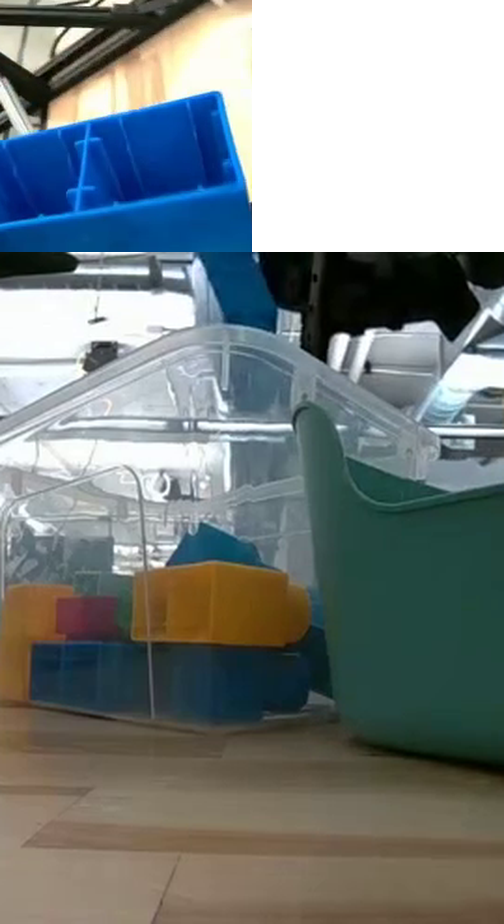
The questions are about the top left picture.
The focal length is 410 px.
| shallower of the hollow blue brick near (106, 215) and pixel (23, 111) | The hollow blue brick near (106, 215). |
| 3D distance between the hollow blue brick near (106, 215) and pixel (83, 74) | 55.9 centimeters. |
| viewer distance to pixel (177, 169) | 11.7 centimeters. |
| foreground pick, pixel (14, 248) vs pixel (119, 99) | Pixel (14, 248). |
